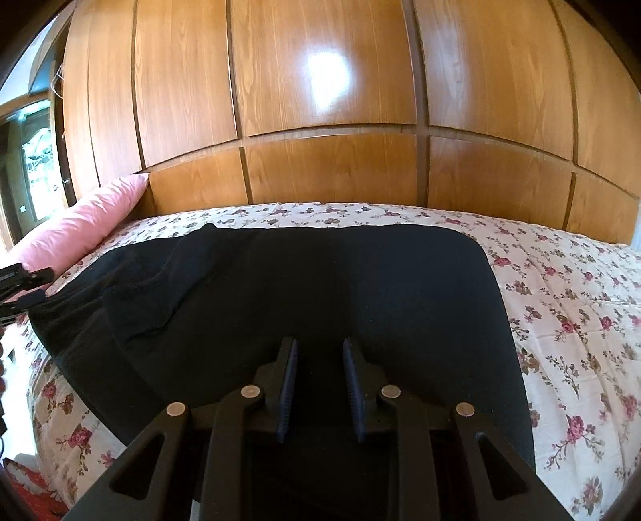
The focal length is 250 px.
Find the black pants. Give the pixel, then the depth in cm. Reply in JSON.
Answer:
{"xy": [320, 289], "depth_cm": 14.8}

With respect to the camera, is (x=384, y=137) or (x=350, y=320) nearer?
(x=350, y=320)

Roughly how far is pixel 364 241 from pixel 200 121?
0.542 metres

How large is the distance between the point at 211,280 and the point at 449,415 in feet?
0.533

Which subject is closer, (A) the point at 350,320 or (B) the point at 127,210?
(A) the point at 350,320

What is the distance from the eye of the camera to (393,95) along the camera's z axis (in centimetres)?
33.7

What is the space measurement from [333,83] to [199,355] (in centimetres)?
47.4

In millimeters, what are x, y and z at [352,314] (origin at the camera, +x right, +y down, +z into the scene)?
(19, 19, 133)

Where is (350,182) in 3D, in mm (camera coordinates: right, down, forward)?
(62, -187, 452)

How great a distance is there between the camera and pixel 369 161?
0.419 metres

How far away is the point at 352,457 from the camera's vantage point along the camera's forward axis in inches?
3.09

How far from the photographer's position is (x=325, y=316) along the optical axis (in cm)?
13.5

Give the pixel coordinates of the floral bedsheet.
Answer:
(568, 304)

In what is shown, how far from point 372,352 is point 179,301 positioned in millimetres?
133

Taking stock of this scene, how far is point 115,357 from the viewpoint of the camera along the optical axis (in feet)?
0.417

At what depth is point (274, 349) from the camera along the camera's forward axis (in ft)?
0.406

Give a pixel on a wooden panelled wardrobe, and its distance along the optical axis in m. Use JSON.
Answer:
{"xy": [320, 120], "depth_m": 0.398}

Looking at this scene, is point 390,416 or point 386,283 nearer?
point 390,416

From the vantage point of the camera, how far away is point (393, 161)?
0.407 meters

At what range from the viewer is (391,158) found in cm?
40.5
